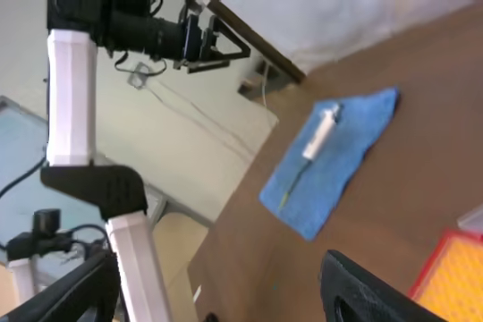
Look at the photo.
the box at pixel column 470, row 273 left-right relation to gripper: right
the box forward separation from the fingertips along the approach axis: 8.9 centimetres
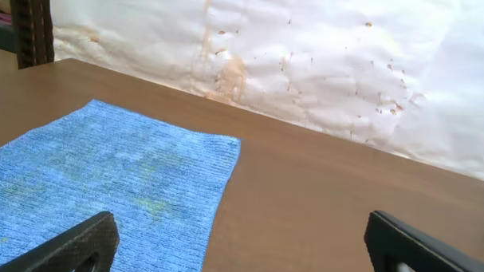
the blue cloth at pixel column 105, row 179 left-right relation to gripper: left
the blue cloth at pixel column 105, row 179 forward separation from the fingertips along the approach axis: 18.5 centimetres
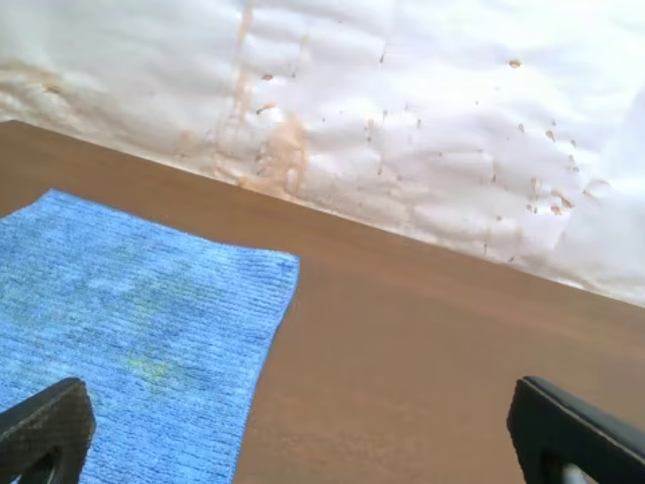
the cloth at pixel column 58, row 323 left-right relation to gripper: left
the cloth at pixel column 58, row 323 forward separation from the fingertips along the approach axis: 18.3 centimetres
